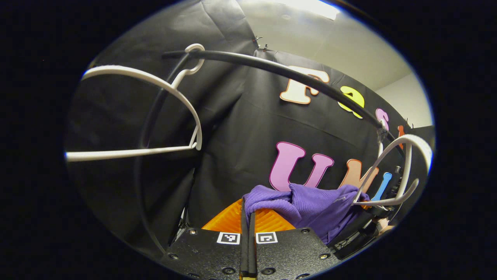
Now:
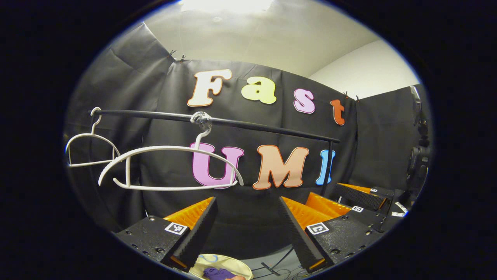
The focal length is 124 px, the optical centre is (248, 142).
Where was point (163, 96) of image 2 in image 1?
[249, 80]
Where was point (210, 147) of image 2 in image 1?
[300, 151]
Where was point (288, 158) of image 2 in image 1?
[364, 176]
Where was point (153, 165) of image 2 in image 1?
[224, 158]
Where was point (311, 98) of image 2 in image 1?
[387, 120]
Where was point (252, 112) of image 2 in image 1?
[345, 123]
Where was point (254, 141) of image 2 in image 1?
[345, 153]
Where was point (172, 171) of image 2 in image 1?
[246, 169]
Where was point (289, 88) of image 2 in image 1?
[372, 106]
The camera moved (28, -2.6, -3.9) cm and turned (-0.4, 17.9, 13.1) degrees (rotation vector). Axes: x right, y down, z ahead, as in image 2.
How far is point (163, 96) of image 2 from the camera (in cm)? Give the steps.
Same point in image 1: (249, 80)
Lens distortion: too large to triangulate
Depth by eye ≈ 62.0 cm
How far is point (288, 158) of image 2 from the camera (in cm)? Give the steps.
Same point in image 1: (364, 176)
Lens distortion: too large to triangulate
Depth by eye ≈ 63.7 cm
